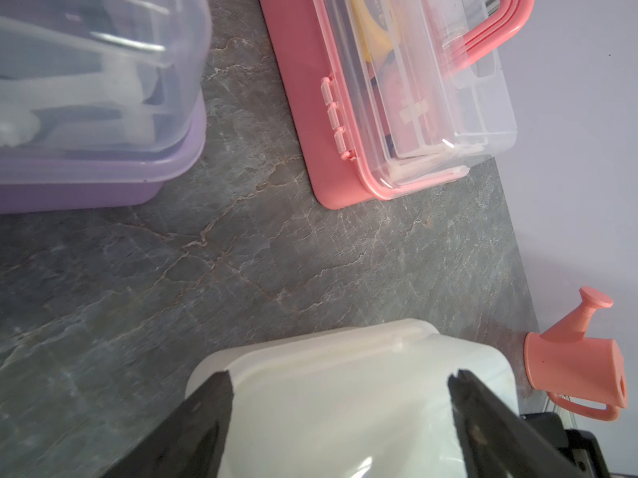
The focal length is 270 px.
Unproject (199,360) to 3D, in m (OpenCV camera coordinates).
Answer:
(-0.073, 0.070, 0.172)

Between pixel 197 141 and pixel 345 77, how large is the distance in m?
0.112

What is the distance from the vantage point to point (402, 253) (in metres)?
0.304

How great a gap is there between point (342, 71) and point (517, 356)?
0.521 metres

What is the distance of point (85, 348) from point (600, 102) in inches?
28.84

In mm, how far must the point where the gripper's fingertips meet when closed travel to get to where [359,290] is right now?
164

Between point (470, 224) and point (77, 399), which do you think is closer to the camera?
point (77, 399)

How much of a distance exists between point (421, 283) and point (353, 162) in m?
0.194

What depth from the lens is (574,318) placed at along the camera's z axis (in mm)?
422

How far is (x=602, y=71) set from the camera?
42.7 centimetres

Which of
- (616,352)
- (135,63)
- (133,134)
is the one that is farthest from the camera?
(616,352)

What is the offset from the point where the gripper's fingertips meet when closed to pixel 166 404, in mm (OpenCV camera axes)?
(-93, 39, 64)

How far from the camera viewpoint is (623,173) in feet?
1.423

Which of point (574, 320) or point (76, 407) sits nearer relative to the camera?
point (76, 407)

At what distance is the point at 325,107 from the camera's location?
0.631 ft

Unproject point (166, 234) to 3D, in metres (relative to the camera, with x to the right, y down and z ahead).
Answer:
(-0.093, -0.003, 0.172)

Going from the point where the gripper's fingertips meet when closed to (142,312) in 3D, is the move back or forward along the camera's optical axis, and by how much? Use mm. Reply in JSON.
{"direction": "forward", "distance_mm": 64}

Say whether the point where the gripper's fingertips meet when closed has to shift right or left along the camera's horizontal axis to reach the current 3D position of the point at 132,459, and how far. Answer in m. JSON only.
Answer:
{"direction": "left", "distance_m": 0.048}

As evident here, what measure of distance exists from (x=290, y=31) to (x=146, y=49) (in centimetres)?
16.8

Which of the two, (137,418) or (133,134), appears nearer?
(133,134)

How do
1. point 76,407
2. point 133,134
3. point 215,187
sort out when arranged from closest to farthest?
point 133,134 < point 76,407 < point 215,187

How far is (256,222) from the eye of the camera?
207 millimetres

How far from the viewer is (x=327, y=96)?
7.07 inches

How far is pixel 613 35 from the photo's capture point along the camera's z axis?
41.0 centimetres

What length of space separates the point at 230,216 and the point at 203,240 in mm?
24

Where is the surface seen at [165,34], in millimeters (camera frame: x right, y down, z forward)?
(-41, -52, 75)

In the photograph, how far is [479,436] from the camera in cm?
7.7
